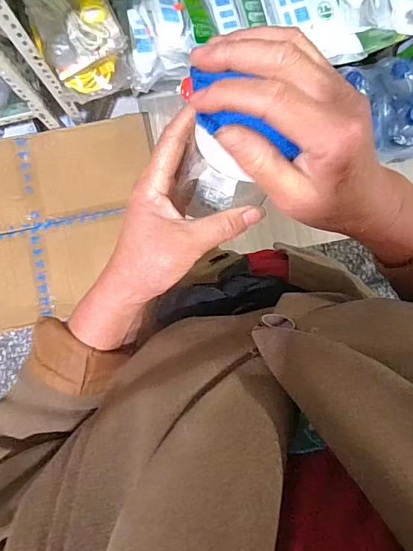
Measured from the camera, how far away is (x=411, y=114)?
0.832m

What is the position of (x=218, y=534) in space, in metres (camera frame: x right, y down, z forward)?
(0.005, 0.099, 0.176)

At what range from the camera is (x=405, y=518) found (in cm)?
17.1

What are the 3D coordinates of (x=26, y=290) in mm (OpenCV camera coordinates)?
(-424, 21, 999)

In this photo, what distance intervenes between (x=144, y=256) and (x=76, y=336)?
88mm

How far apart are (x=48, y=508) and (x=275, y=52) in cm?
24.9

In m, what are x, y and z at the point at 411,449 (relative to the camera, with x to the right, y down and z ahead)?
(0.090, 0.073, 0.189)

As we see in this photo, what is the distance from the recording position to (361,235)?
26.1 centimetres

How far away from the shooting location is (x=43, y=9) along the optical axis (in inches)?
29.60

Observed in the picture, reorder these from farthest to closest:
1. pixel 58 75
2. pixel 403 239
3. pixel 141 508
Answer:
pixel 58 75 → pixel 403 239 → pixel 141 508

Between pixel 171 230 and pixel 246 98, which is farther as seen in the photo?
pixel 171 230

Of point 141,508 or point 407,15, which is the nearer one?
point 141,508

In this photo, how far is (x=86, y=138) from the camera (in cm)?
97.4

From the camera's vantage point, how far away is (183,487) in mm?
193

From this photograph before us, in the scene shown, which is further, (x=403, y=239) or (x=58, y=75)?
(x=58, y=75)

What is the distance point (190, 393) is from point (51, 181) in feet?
2.933

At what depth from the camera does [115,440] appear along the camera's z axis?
0.772ft

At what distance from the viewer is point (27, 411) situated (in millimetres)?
338

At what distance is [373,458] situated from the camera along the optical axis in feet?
0.606

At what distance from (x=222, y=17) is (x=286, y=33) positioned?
2.355 feet

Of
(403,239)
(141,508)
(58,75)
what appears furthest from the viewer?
(58,75)

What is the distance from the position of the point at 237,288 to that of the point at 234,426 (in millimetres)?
147

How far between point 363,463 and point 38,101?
0.902 metres
